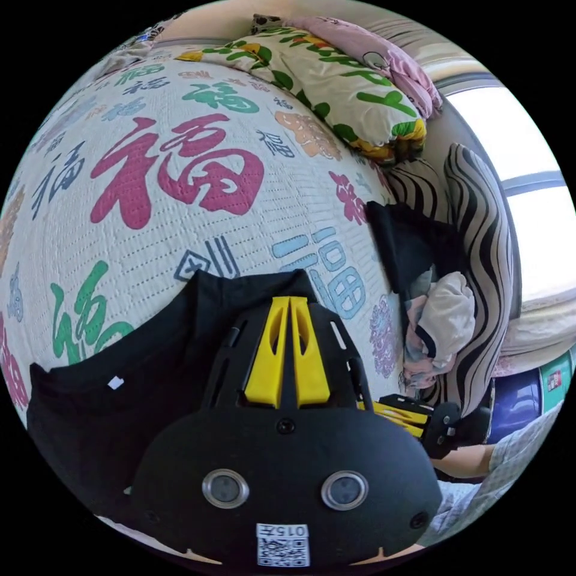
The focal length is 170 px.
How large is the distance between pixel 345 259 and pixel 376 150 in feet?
1.56

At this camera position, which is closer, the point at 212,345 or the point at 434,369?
the point at 212,345

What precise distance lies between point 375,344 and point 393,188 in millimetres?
585

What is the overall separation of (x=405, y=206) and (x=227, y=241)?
0.50 m

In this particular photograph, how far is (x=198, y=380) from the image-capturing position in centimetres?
11.2

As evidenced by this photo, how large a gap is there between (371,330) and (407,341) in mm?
167

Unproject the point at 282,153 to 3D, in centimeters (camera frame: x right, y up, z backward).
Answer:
(-1.4, 21.9, -21.2)

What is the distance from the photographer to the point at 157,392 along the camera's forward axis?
9.2cm

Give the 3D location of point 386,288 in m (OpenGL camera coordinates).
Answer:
(0.194, 0.010, -0.316)

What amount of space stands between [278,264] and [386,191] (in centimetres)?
53.6

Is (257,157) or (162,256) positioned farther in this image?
(257,157)

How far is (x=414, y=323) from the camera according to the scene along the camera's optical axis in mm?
321

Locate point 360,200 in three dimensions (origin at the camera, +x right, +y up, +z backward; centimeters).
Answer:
(15.2, 20.5, -32.4)

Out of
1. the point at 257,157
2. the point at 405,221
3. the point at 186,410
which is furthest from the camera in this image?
the point at 405,221

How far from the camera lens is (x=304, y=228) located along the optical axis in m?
0.21

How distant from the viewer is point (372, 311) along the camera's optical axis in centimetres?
26.9

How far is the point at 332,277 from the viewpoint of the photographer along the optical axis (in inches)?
8.69

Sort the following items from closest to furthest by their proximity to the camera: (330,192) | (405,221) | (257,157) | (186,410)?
(186,410), (257,157), (330,192), (405,221)

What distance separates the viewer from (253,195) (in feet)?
0.56

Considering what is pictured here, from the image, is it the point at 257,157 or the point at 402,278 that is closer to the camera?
the point at 257,157

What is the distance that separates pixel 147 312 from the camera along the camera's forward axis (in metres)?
0.10

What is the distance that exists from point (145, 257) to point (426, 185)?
30.57 inches

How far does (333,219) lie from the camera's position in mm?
247
